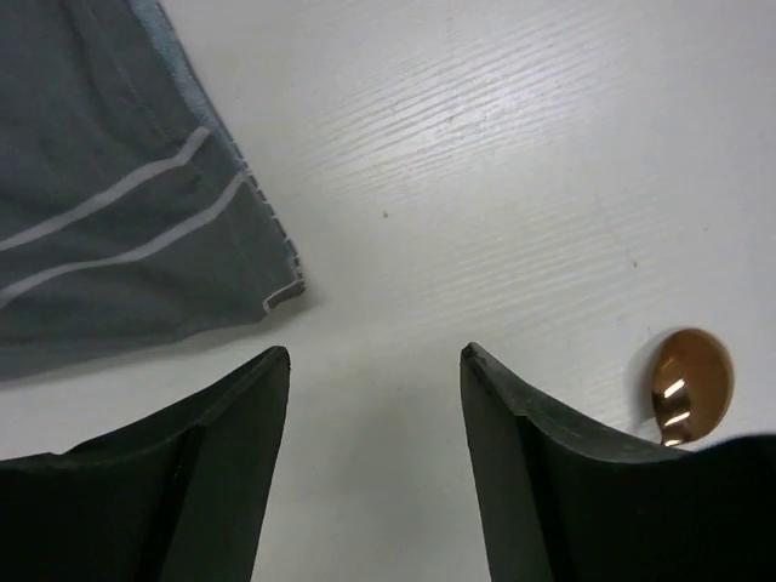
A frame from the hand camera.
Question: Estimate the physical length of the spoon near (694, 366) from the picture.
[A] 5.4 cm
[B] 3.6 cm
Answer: A

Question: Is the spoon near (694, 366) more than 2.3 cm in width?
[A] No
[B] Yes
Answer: B

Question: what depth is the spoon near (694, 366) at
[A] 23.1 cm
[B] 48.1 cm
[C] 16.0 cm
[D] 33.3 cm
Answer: A

